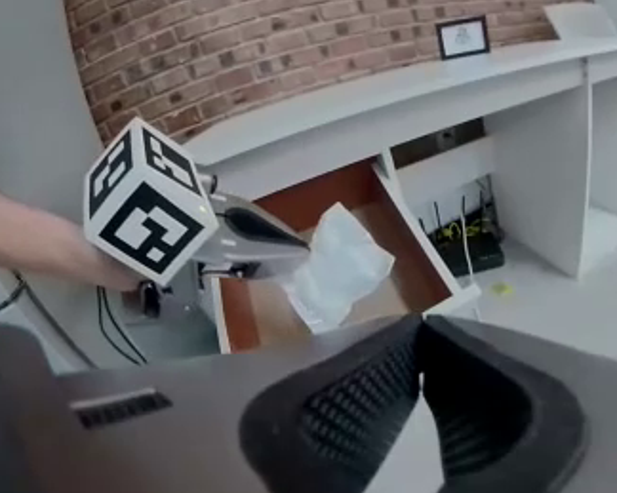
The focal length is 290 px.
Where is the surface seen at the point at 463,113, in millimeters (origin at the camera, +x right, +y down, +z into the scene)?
(247, -219, 391)

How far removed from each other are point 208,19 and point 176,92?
22.8 centimetres

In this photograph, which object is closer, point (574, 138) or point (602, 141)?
point (574, 138)

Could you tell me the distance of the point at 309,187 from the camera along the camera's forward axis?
20.55 inches

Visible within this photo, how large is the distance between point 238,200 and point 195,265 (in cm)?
8.8

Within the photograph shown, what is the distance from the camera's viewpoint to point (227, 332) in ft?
1.319

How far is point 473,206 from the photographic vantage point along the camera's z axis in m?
1.042

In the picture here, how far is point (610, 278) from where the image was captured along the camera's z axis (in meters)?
0.613

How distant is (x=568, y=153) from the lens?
0.504 meters

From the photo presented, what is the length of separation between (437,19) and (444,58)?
259 mm

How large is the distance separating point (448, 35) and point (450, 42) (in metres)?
0.023

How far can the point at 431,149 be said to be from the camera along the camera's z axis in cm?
89.9

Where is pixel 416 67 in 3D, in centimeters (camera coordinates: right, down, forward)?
(28.4, -52.2, 69.2)

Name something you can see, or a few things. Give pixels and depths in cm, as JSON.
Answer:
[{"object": "long white tabletop", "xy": [440, 82], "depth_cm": 31.1}]

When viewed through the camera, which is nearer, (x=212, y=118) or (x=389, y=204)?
(x=389, y=204)

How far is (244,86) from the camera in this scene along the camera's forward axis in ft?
2.684

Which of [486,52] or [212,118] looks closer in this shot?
[486,52]

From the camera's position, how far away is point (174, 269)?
0.228 meters
